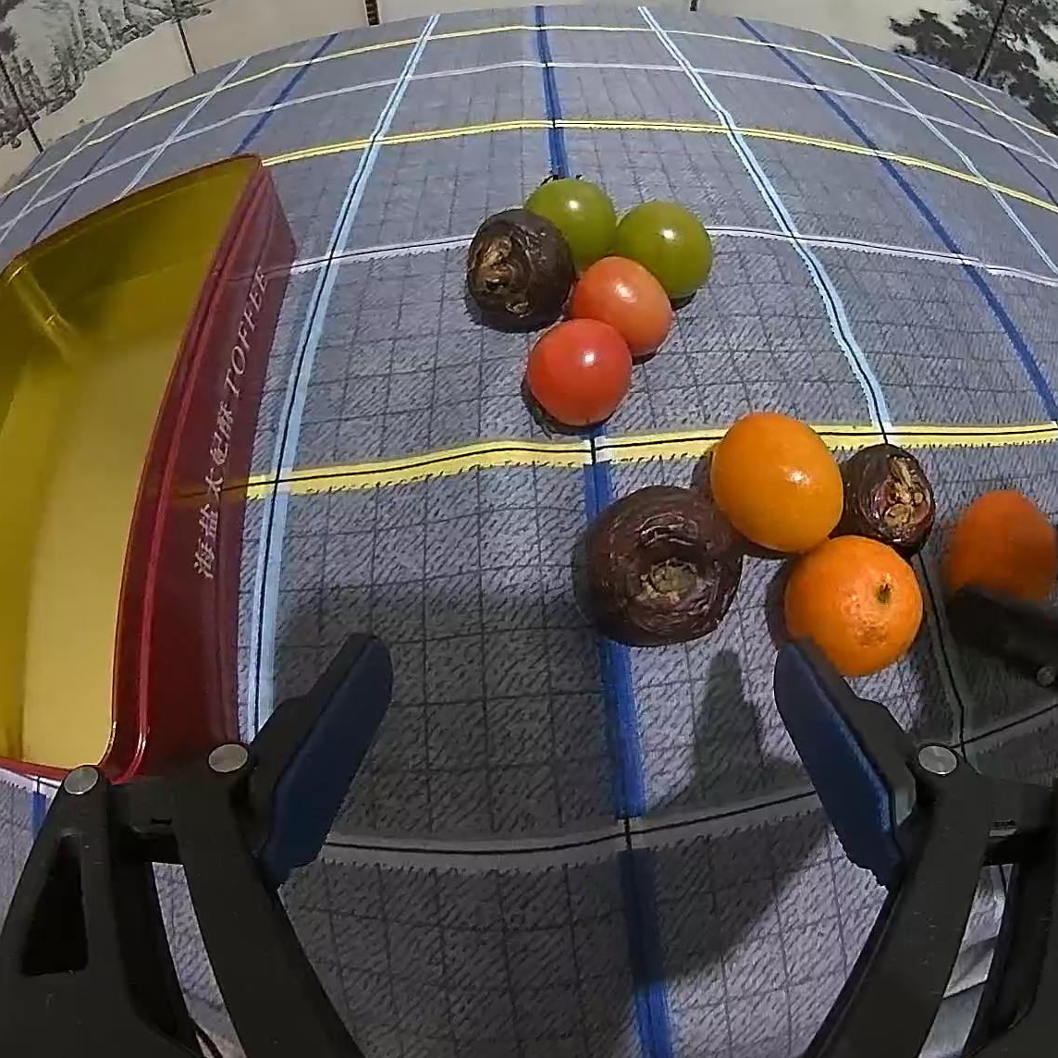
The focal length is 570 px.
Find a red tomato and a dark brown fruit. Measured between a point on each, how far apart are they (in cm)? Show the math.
Red tomato: at (617, 292), depth ≈ 16.7 cm
Dark brown fruit: at (663, 559), depth ≈ 13.0 cm
Offset across the image ≈ 7.7 cm
Depth offset = 16.7 - 13.0 = 3.7 cm
Distance = sqrt(offset across the image^2 + depth offset^2) = sqrt(7.7^2 + 3.7^2) = 8.5 cm
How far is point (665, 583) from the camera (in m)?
0.130
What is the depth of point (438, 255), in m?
0.214
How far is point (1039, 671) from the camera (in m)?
0.099
